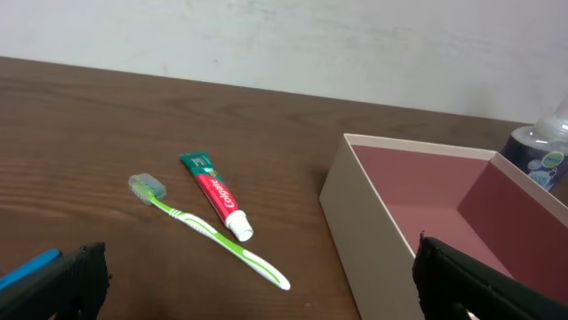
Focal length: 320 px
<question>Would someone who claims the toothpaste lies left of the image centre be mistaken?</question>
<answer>No.</answer>
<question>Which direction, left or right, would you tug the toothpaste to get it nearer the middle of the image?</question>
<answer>Right.</answer>
